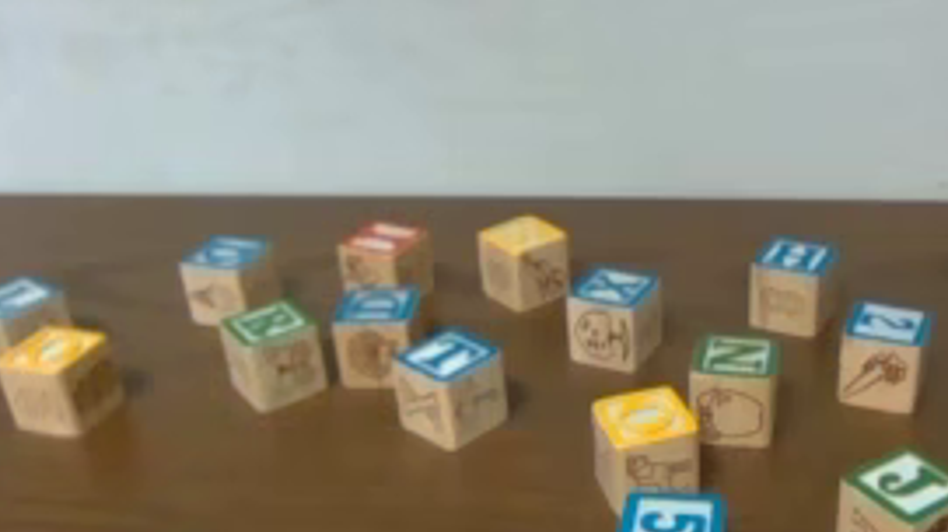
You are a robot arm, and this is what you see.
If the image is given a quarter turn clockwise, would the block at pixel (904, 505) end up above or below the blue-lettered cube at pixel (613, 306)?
below

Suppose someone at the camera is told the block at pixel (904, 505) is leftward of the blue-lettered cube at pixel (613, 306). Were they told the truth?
no

